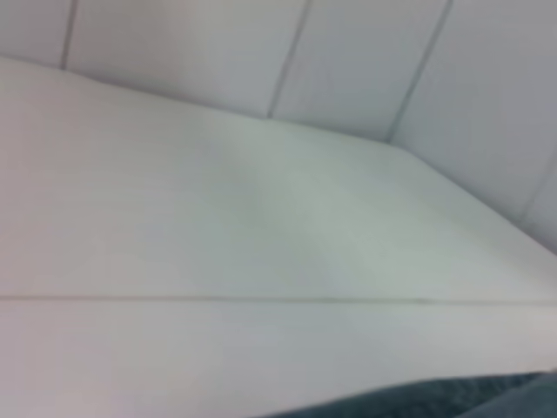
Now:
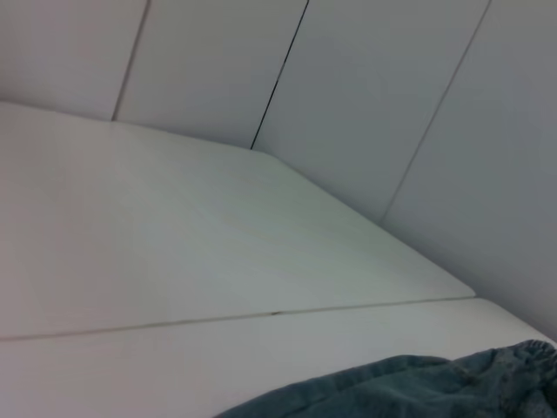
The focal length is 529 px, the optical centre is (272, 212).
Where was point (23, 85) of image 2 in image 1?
[201, 88]
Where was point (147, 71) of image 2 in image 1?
[301, 74]
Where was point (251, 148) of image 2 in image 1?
[388, 143]
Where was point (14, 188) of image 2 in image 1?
[209, 180]
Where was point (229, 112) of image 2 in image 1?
[370, 109]
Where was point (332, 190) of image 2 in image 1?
[468, 186]
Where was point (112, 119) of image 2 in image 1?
[268, 116]
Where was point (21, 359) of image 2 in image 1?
[243, 314]
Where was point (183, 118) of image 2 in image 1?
[328, 115]
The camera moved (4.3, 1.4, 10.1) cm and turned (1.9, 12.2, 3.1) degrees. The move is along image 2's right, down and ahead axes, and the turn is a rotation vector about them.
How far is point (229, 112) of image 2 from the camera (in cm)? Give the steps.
Same point in image 1: (370, 109)
Lens distortion: small
With the camera's turn undone = (370, 109) rotated by (-1.9, -12.2, -3.1) degrees = (251, 127)
Disparity in x = 251 - 229 = 22 px
Pixels from centre = 251 - 272 = -21 px
Depth = (focal length × move right - pixels from centre × move ahead) / disparity = (529 × 4.3 - (-21) × 10.1) / 22 = (2274.7 - (-212.1)) / 22 = 2486.8 / 22 = 113.0 cm
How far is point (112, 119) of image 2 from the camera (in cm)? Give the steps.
Same point in image 1: (268, 116)
Lens distortion: small
With the camera's turn undone = (268, 116) rotated by (-1.9, -12.2, -3.1) degrees = (149, 135)
Disparity in x = 149 - 112 = 37 px
Pixels from centre = 149 - 272 = -123 px
Depth = (focal length × move right - pixels from centre × move ahead) / disparity = (529 × 4.3 - (-123) × 10.1) / 37 = (2274.7 - (-1242.3)) / 37 = 3517 / 37 = 95.1 cm
